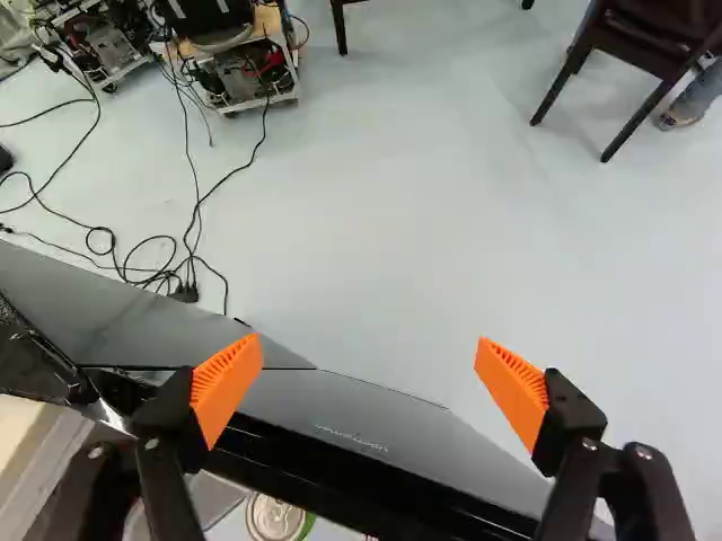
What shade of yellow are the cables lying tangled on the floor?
They're black, not yellow.
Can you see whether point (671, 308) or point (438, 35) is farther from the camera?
point (438, 35)
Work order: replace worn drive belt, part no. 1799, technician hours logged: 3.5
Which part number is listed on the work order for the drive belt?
1799
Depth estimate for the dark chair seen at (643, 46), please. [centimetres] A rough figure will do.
84
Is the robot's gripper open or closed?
Open.
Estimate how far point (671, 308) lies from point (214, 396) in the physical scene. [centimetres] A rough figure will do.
143
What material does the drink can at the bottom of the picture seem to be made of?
Metal, likely aluminium.
